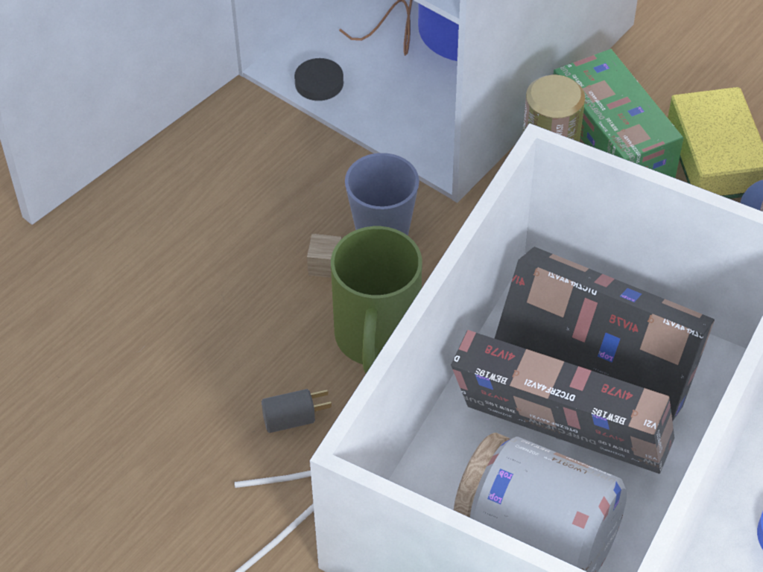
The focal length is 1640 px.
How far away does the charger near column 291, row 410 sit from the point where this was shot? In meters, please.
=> 1.40 metres
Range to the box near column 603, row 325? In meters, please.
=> 1.40 metres
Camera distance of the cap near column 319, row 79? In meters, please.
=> 1.65 metres
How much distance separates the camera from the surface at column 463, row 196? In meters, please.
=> 1.58 metres
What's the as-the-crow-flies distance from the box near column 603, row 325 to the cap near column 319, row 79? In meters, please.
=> 0.43 metres
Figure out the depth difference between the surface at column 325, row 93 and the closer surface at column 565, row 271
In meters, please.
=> 0.23 metres
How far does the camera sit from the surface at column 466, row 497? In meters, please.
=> 1.27 metres
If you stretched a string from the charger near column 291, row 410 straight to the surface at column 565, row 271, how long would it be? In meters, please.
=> 0.26 metres
